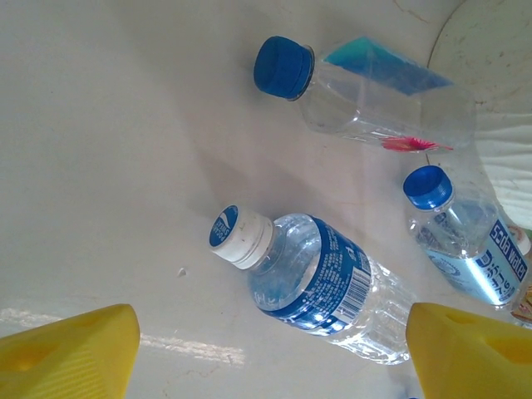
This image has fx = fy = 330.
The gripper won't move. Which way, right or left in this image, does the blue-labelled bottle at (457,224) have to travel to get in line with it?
Left

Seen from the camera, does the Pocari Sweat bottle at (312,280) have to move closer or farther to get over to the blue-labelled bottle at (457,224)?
Farther

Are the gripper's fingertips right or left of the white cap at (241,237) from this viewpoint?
Right

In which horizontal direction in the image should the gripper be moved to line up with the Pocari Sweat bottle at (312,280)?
Right

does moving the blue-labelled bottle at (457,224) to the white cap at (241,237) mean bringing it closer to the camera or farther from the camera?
Closer

